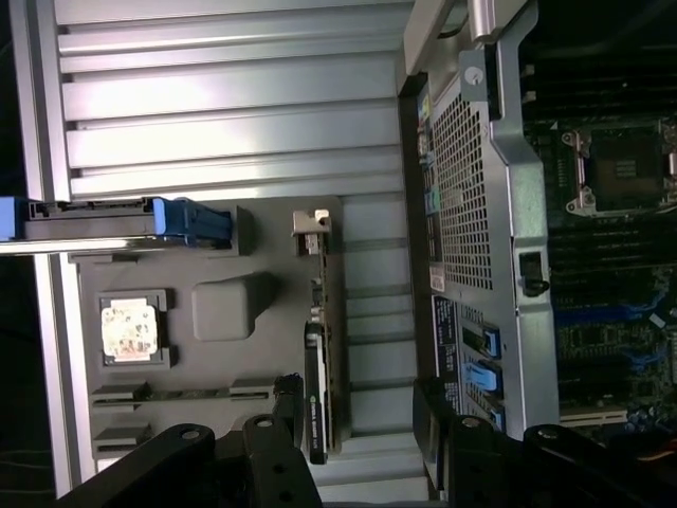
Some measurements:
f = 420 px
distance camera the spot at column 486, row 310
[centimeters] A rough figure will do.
Somewhere near 22 centimeters.

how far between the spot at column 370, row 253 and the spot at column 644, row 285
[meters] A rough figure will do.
0.23 meters

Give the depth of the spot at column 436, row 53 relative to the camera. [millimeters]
I'd estimate 288 millimeters.

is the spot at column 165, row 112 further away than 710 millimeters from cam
No

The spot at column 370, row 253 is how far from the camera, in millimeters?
It's about 353 millimeters away.

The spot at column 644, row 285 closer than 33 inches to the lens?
Yes

